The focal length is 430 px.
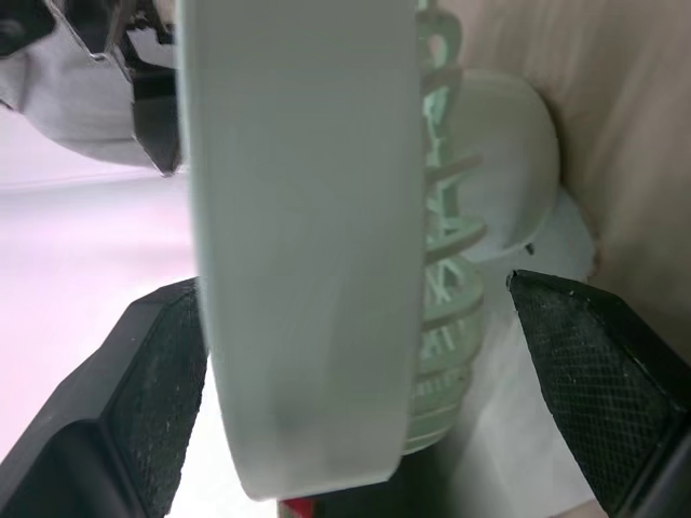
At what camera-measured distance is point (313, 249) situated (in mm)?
56

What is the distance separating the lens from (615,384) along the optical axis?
65mm

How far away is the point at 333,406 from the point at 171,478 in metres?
0.03

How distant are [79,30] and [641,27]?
162 millimetres

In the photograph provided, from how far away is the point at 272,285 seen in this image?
5.6cm

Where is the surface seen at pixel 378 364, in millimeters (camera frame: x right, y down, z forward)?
(5, 15, 61)

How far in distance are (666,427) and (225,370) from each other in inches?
2.38

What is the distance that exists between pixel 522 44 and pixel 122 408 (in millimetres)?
117

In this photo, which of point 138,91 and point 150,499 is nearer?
point 150,499

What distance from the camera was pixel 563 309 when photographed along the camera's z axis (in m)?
0.08

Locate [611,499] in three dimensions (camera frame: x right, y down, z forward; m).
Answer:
(0.042, 0.038, 0.067)

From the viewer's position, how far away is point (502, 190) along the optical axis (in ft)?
0.33

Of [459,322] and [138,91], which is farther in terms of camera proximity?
[138,91]

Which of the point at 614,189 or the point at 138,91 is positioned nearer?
the point at 614,189

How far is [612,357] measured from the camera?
6.6 centimetres

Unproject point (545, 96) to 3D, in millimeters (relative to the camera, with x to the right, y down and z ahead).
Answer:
(48, -39, 103)

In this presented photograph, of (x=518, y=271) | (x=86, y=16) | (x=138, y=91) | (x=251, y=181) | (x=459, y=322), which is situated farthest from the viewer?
(x=138, y=91)

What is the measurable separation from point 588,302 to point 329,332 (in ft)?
0.16

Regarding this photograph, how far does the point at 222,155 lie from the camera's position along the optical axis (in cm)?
5.3

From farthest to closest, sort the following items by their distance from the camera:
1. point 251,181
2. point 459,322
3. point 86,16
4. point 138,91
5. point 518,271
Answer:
point 138,91 → point 86,16 → point 518,271 → point 459,322 → point 251,181

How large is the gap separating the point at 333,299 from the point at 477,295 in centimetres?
3.0

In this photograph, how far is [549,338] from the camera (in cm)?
8.5

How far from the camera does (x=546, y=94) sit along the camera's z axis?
0.10 metres
